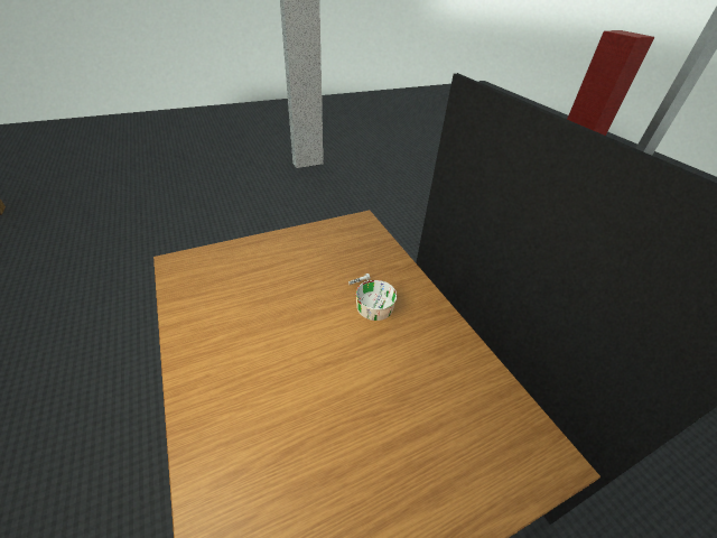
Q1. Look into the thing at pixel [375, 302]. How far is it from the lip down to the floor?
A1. Approx. 5 cm

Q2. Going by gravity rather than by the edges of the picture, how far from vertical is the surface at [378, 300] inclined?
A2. Approx. 89 degrees

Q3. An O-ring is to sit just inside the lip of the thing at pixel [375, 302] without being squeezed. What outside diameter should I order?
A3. Approx. 11 cm

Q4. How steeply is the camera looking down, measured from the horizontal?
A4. Approx. 42 degrees

